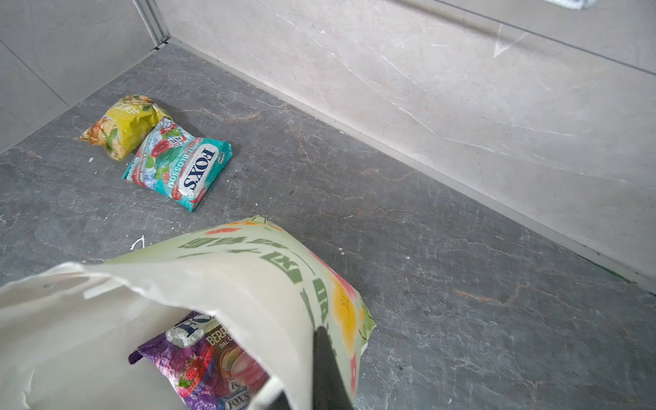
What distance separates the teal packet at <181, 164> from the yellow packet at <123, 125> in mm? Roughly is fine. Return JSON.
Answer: {"answer_mm": 125}
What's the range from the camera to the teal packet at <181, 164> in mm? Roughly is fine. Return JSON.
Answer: {"answer_mm": 388}
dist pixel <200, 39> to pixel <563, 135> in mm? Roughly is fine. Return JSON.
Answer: {"answer_mm": 730}
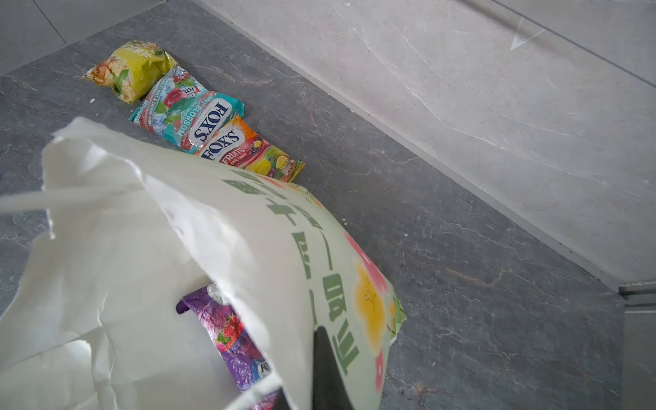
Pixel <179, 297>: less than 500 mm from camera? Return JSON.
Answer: {"answer": true}
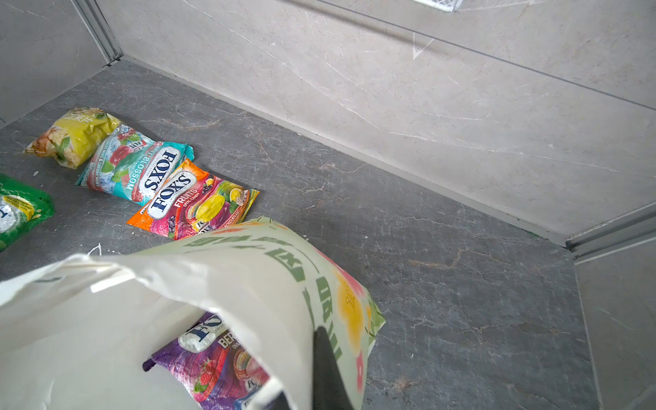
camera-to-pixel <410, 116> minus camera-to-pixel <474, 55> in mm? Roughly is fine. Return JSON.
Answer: {"answer_mm": 97}
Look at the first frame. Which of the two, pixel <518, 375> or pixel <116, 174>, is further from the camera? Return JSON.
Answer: {"answer": "pixel <116, 174>"}
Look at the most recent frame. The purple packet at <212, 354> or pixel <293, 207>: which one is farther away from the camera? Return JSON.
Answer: {"answer": "pixel <293, 207>"}
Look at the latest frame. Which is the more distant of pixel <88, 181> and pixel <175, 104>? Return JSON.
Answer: {"answer": "pixel <175, 104>"}
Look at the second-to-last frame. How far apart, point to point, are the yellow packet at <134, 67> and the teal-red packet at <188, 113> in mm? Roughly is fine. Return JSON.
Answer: {"answer_mm": 114}
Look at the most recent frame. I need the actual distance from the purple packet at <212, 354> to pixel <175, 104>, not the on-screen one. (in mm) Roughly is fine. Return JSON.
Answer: {"answer_mm": 510}
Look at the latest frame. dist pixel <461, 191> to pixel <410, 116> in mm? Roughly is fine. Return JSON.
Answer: {"answer_mm": 192}
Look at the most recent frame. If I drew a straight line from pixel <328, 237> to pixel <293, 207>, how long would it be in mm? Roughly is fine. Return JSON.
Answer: {"answer_mm": 82}
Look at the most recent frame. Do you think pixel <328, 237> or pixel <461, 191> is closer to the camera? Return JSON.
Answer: {"answer": "pixel <328, 237>"}
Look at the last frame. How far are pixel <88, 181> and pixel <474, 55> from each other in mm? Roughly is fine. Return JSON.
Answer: {"answer_mm": 624}
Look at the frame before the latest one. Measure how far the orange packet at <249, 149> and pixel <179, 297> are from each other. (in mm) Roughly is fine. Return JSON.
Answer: {"answer_mm": 230}
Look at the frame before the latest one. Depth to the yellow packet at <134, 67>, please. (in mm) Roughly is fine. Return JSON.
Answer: {"answer_mm": 383}
